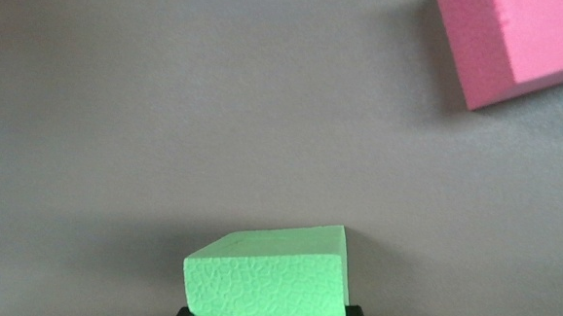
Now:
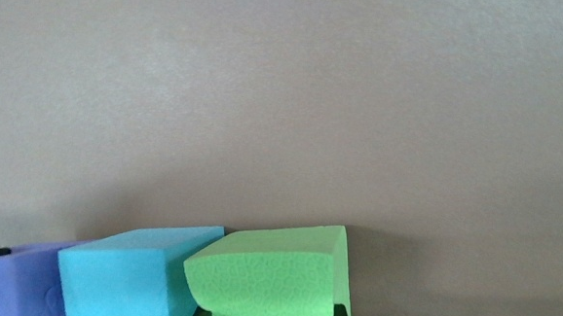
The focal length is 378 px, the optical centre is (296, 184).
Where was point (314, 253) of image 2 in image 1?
moved
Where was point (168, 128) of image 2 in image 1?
[12, 261]
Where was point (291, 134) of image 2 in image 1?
[111, 304]
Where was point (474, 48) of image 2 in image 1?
hidden
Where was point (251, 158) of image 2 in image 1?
[75, 312]
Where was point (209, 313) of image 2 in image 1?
on the gripper
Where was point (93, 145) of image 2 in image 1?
out of view
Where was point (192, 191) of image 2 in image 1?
out of view
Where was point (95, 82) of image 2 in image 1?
out of view
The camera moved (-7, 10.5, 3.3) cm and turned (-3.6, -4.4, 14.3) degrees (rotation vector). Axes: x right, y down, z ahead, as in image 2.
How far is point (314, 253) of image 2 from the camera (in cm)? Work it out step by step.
Same point in image 1: it moved, so can't triangulate
Depth ≈ 13.7 cm
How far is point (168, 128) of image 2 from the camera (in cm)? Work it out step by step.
Same point in image 1: (12, 261)
Lens distortion: small
Corrected for the turn = (12, 261) rotated by (3.6, 4.4, -14.3) degrees = (81, 293)
Disparity in y = 293 - 128 = 165 px
Pixels from centre = 293 - 184 = 109 px
Depth = (focal length · move down - pixels from centre · move ahead) / disparity = (378 · 10.5 - 109 · 3.3) / 165 = (3969 - 359.7) / 165 = 3609.3 / 165 = 21.9 cm
